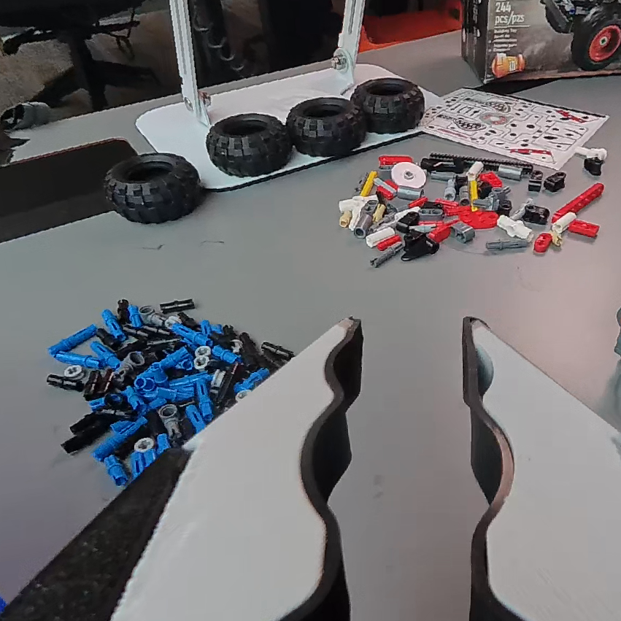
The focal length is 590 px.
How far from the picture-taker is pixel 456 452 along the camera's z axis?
8.88 inches

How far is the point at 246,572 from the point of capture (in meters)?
0.073

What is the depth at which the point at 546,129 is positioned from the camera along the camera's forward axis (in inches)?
17.76

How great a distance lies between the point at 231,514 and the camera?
3.27 inches

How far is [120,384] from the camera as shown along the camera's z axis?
27.7 centimetres

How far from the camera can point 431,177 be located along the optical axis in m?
0.411

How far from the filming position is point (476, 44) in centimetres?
53.7

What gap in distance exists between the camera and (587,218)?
349 millimetres

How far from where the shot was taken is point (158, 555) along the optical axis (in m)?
0.078
